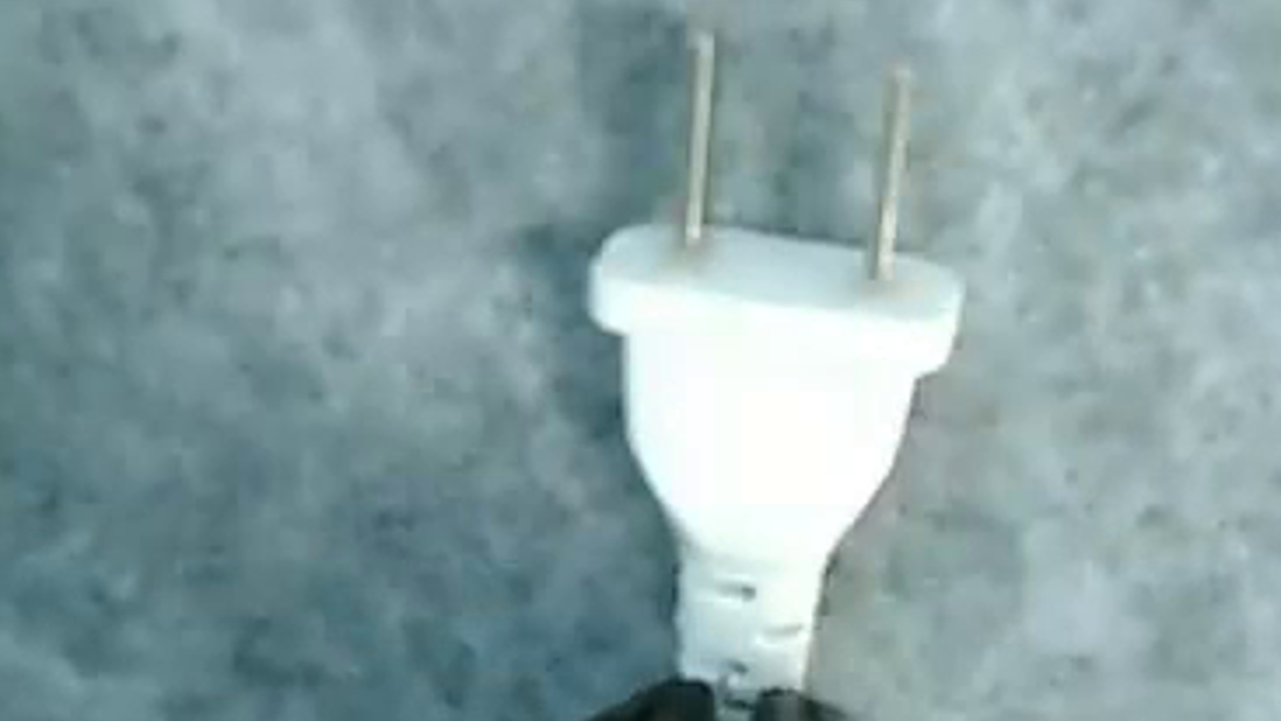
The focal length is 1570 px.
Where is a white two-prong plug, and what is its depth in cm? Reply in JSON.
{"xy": [768, 397], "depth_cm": 10.3}
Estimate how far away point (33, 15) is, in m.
0.110
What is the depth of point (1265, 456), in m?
0.114
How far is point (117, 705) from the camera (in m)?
0.130
